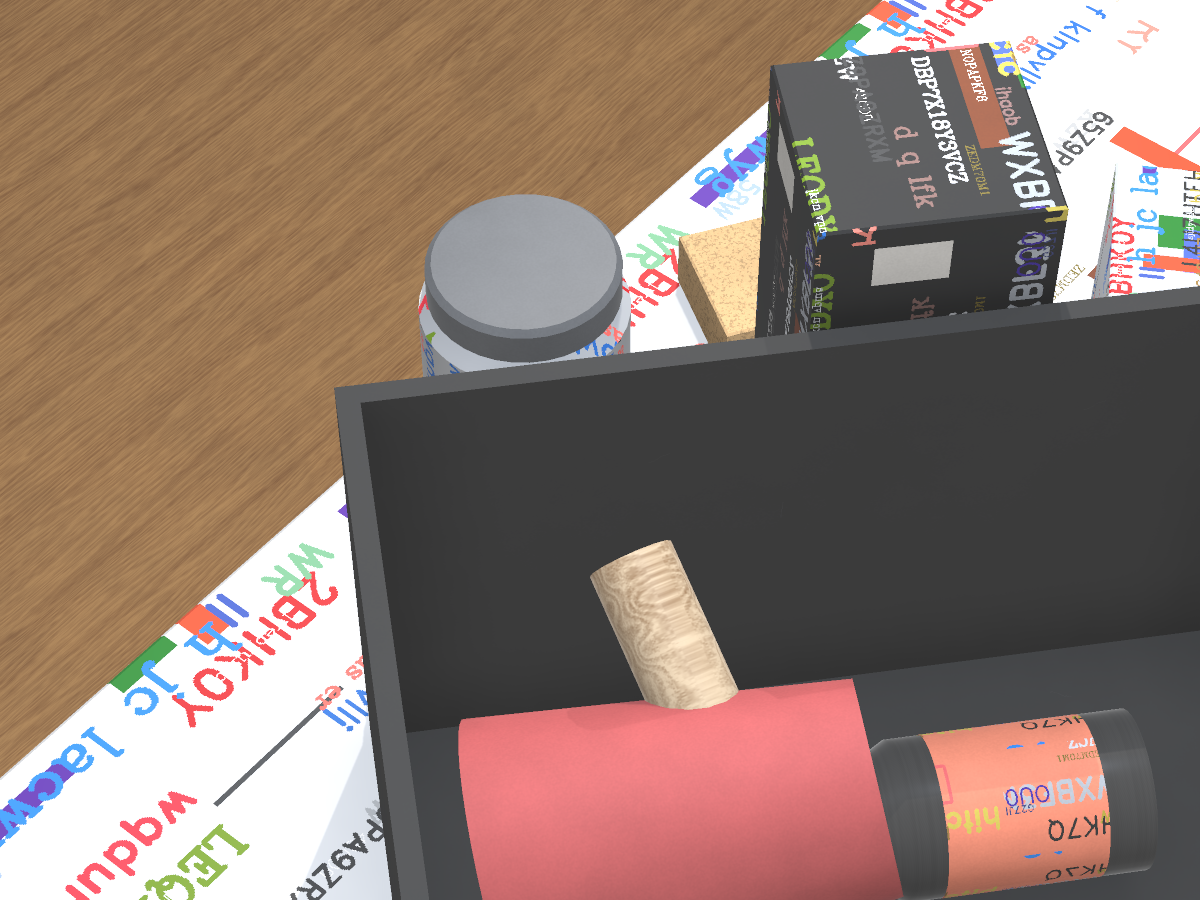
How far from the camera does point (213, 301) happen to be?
7.668 feet

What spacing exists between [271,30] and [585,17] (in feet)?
0.881

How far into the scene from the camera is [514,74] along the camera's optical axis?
8.214 ft

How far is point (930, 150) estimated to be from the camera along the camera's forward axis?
0.869m

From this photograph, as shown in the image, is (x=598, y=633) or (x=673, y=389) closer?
(x=673, y=389)

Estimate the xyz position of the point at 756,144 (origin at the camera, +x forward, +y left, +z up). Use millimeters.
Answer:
(1159, -61, 119)

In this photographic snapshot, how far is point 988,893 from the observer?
3.076ft

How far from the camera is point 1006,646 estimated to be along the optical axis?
0.993 m

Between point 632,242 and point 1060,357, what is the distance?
0.914 feet

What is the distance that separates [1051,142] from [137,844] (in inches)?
17.98

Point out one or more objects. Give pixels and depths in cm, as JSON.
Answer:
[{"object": "cup", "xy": [680, 801], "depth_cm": 79.6}]

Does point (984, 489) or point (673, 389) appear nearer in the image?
point (673, 389)

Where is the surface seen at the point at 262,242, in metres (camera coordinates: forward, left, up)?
(2.378, 0.270, 0.166)

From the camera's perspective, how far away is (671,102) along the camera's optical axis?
8.142ft

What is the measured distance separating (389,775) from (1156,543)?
1.014 ft

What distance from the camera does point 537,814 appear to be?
0.795 meters

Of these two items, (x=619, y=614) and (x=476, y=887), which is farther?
(x=476, y=887)

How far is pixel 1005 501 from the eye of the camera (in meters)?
0.931
